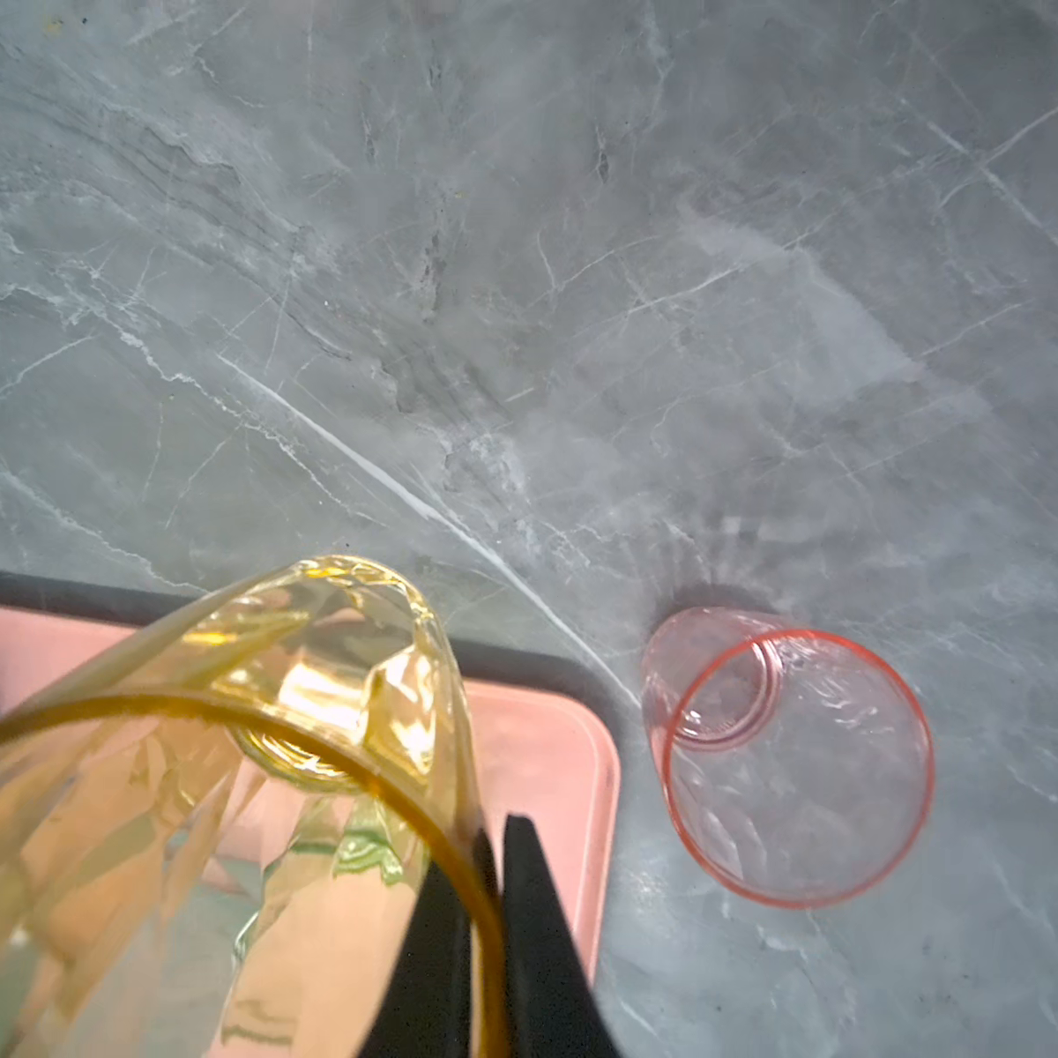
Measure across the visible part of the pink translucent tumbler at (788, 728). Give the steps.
Real size ≈ 12.5 cm
Edges: (788, 628), (788, 907)
Apparent size = 907 - 628 = 279 px
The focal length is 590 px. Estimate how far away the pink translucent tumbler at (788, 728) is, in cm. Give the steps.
Distance from the camera = focal length * real size / apparent size = 590 * 12.5 / 279 = 26.4 cm
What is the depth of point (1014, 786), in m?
0.273
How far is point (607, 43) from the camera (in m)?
0.268
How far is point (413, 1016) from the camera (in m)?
0.059
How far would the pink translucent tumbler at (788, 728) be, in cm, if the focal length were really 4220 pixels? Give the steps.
Distance from the camera = focal length * real size / apparent size = 4220 * 12.5 / 279 = 189.1 cm
